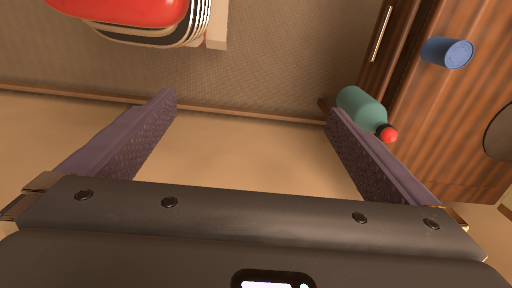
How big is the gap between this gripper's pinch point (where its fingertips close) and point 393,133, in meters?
0.36

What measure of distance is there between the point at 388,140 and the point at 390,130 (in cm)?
1.9

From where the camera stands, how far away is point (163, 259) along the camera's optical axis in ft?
0.18

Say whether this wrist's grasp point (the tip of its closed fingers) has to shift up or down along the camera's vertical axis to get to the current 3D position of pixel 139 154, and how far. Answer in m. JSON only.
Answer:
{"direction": "down", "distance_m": 0.034}

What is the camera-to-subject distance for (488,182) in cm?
81.5

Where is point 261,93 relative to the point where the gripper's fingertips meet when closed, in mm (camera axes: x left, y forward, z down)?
(-36, 1287, -284)

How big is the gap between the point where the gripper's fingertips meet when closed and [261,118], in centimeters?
134.5

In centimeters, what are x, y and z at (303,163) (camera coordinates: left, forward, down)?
(-22.4, 113.8, 9.2)

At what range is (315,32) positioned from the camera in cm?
133.0

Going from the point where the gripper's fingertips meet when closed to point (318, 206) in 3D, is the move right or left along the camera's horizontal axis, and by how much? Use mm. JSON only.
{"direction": "right", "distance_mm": 22}

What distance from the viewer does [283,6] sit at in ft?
4.16

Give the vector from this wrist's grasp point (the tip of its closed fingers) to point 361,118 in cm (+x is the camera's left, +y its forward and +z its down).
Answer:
(-23.3, 32.3, -2.8)

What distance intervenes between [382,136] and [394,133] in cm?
2.1

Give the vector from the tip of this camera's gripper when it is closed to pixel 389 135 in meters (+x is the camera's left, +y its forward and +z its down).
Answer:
(-0.256, 0.253, 0.012)

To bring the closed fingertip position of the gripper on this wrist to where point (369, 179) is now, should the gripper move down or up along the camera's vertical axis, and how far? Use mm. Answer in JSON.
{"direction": "down", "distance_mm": 48}

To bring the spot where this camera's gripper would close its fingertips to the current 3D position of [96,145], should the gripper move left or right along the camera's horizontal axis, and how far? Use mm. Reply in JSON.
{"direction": "left", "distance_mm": 71}

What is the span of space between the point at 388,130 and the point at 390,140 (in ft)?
0.07

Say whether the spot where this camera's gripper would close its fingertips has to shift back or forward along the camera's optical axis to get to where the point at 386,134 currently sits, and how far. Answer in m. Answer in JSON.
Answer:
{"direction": "forward", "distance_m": 0.257}

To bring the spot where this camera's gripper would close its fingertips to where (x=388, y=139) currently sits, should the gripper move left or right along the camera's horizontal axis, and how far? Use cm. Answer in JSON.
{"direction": "right", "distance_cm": 25.5}

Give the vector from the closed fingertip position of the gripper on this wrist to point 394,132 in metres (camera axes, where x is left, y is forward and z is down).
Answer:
(-0.266, 0.254, 0.006)
